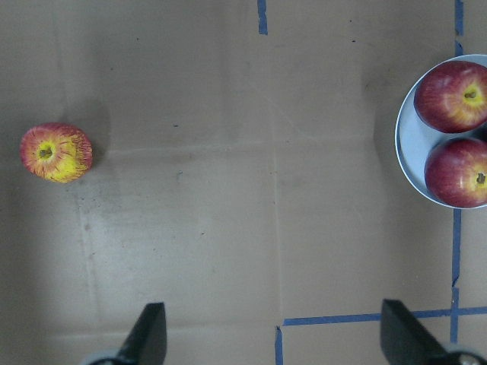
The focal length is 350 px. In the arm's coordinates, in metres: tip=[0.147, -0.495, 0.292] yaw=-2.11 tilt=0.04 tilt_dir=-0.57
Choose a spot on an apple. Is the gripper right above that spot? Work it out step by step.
Apple: at (56, 151)
Spot straight below the gripper: (256, 214)
Error right in the image ≈ -0.214 m
Error up in the image ≈ 0.082 m
Image right, in the arm's axes = (cos(yaw), sin(yaw)) = (cos(-2.11), sin(-2.11)) = (-0.513, -0.858)
Image up, in the arm's axes = (-sin(yaw), cos(yaw)) = (0.858, -0.513)
Move = error right × image right + error up × image up = -0.214 × (-0.513, -0.858) + 0.082 × (0.858, -0.513) = (0.180, 0.142) m
Target = tip + move = (0.147, -0.495) + (0.180, 0.142) = (0.327, -0.353) m
Distance to move = √(0.180² + 0.142²) = 0.229 m
Lined up (within 0.02 m)? 0.229 ≥ 0.02, so no
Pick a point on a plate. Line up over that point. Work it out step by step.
Plate: at (416, 138)
Spot straight below the gripper: (256, 214)
Error right in the image ≈ 0.196 m
Error up in the image ≈ 0.091 m
Image right, in the arm's axes = (cos(yaw), sin(yaw)) = (cos(-2.11), sin(-2.11)) = (-0.513, -0.858)
Image up, in the arm's axes = (-sin(yaw), cos(yaw)) = (0.858, -0.513)
Move = error right × image right + error up × image up = 0.196 × (-0.513, -0.858) + 0.091 × (0.858, -0.513) = (-0.022, -0.215) m
Target = tip + move = (0.147, -0.495) + (-0.022, -0.215) = (0.125, -0.710) m
Distance to move = √((-0.022)² + (-0.215)²) = 0.216 m
Lined up already (within 0.02 m)? 0.216 ≥ 0.02, so no
